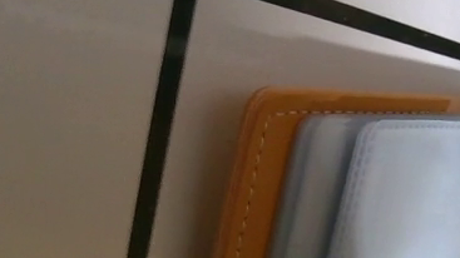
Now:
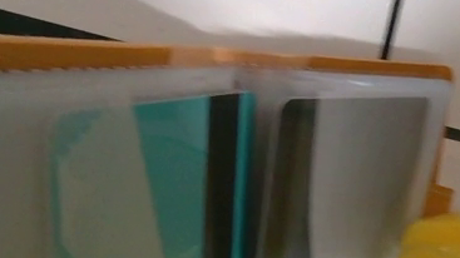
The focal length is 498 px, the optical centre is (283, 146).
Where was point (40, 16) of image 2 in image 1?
out of view
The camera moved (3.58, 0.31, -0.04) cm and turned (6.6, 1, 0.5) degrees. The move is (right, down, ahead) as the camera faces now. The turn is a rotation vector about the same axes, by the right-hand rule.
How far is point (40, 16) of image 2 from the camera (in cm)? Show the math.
Match in image 1: out of view, so can't triangulate
Depth: about 8.3 cm
